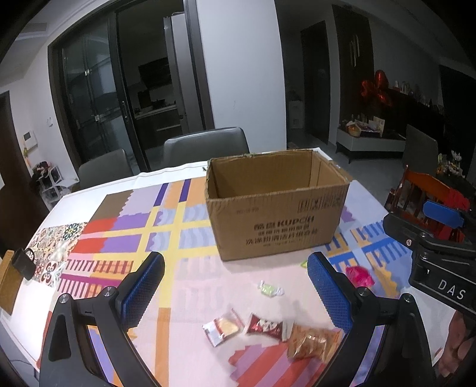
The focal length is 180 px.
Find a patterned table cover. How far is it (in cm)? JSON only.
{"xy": [178, 285], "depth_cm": 31.0}
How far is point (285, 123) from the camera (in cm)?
138.6
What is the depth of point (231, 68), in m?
1.089
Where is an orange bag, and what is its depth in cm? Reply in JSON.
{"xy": [312, 342], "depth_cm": 17.6}
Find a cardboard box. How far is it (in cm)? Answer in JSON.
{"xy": [277, 214], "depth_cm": 27.5}
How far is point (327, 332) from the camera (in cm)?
19.0
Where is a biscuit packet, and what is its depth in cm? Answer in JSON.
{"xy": [221, 327], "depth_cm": 23.4}
